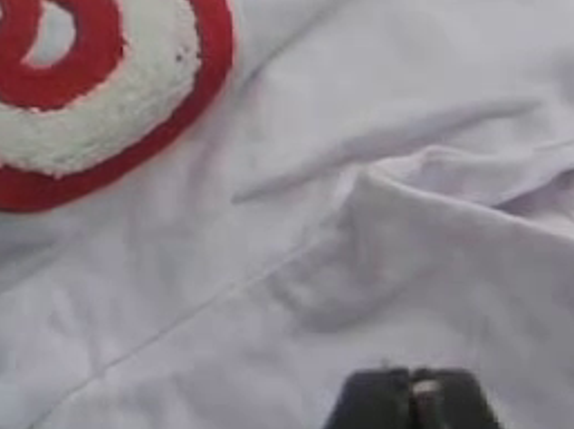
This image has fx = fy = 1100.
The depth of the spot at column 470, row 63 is 27 cm.
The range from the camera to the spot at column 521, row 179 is 26 cm.
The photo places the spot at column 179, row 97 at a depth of 27 cm.
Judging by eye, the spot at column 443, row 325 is 25 cm from the camera.
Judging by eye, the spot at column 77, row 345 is 26 cm from the camera.
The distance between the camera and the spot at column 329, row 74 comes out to 26 cm.
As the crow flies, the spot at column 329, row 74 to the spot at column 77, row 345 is 9 cm.
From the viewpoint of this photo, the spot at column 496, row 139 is 27 cm away.
